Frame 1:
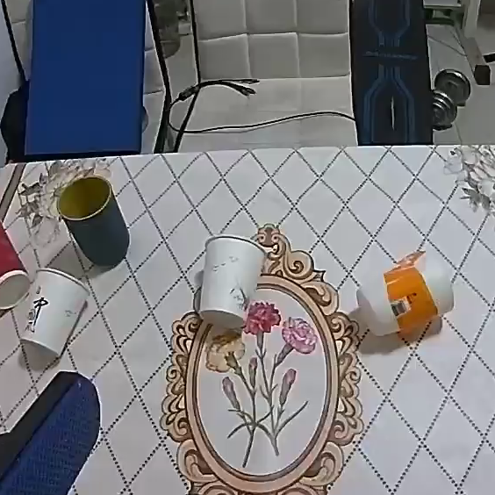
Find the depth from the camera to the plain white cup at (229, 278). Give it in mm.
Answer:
577
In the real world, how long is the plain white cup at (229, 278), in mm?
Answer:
106
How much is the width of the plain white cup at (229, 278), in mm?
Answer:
62
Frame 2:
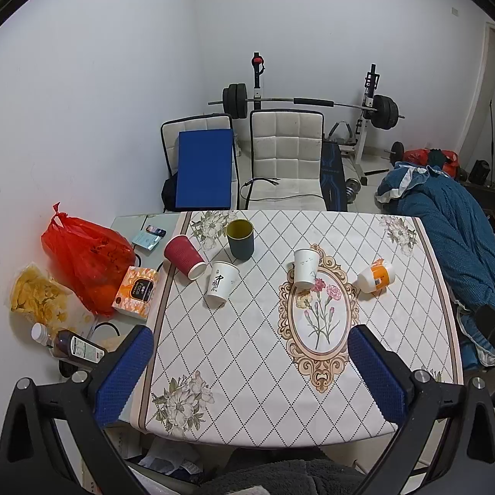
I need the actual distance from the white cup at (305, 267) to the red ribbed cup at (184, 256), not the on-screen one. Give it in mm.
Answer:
315
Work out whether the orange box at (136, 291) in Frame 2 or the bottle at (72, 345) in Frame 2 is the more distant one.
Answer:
orange box
